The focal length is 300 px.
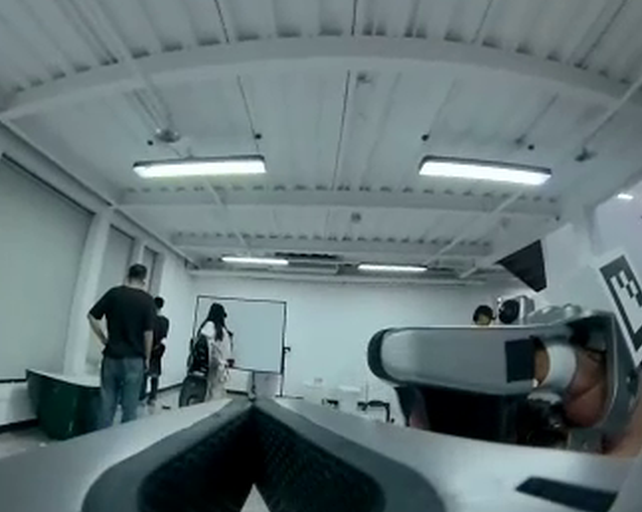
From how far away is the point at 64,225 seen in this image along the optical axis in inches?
111.78

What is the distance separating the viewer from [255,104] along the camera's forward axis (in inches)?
87.05

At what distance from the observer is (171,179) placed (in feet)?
10.796

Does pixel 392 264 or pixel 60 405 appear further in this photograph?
pixel 392 264

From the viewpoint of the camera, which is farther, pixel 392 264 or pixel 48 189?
pixel 392 264

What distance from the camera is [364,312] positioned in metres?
5.391

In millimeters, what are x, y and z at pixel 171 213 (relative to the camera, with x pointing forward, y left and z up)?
(4069, 2206, 655)

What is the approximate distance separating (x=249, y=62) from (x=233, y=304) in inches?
120.73

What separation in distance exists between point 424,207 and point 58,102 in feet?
12.739

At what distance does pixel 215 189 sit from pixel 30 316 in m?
2.689

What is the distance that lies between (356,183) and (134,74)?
258.7 cm

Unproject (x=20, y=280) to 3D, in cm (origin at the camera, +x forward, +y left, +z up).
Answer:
(215.2, 310.2, -27.6)

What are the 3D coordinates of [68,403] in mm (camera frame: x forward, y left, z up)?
(2062, 2362, -1489)

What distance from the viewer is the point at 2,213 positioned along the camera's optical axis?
6.231 feet

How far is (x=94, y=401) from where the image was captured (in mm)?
2301

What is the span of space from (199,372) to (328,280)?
9.542 feet

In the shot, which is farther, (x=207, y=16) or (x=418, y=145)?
(x=418, y=145)

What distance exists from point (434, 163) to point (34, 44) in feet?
10.617

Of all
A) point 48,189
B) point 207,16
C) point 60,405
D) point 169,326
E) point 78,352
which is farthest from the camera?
point 169,326

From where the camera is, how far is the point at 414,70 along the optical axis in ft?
5.494

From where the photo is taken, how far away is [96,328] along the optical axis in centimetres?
231.5

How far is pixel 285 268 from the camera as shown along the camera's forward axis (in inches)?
209.05

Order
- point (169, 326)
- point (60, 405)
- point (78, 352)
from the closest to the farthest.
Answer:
point (60, 405), point (78, 352), point (169, 326)
